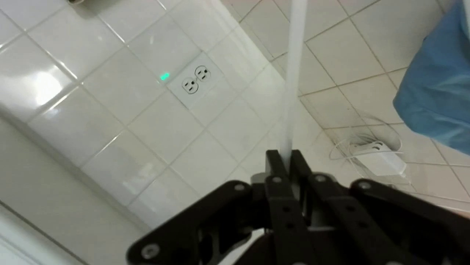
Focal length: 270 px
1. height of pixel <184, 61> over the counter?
16 cm
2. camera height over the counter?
36 cm
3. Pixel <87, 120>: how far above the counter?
37 cm
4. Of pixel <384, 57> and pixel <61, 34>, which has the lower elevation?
pixel <384, 57>
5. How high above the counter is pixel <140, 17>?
16 cm
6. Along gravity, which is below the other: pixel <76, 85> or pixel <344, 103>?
pixel <344, 103>
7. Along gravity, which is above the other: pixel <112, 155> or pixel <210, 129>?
pixel <112, 155>
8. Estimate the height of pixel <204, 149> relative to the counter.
26 cm
